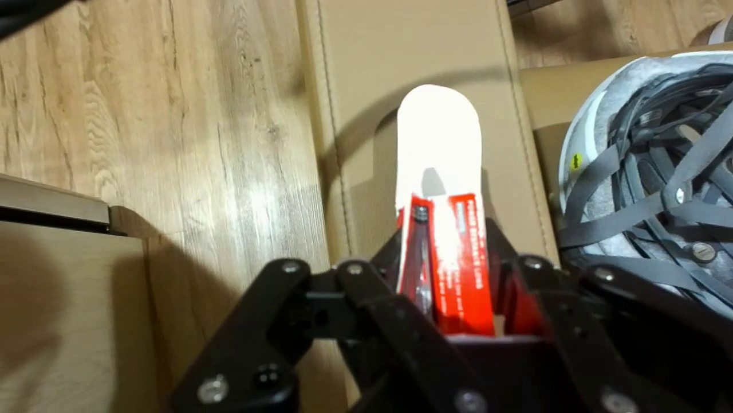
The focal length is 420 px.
Q: Depth of pixel (375, 363) from the viewer? A rough figure will do.
A: 4in
Q: what depth is pixel (371, 302) at
A rough figure will do.
A: 4in
Q: So which is further, pixel (664, 314) or pixel (75, 179)?
A: pixel (75, 179)
Q: Please tell me the depth of pixel (71, 166) as seen from the camera. A rough figure will do.
A: 35in
Q: Could you estimate how far pixel (451, 78) is from the camera? A rough figure will do.
A: 8in
Q: Does pixel (150, 346) fall at a range of less than 80in from the camera?
A: yes
